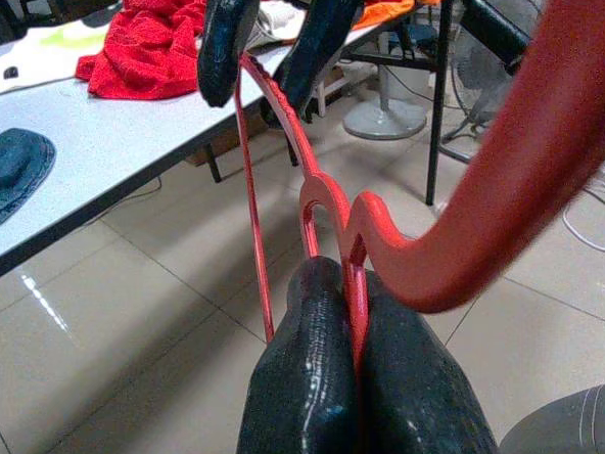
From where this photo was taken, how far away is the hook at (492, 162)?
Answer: 0.056 m
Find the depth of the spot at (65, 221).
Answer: 0.344 m
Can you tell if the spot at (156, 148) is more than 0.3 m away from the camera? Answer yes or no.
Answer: yes
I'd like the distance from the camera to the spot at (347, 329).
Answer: 0.067 m
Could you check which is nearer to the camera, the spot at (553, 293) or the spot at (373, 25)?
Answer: the spot at (373, 25)
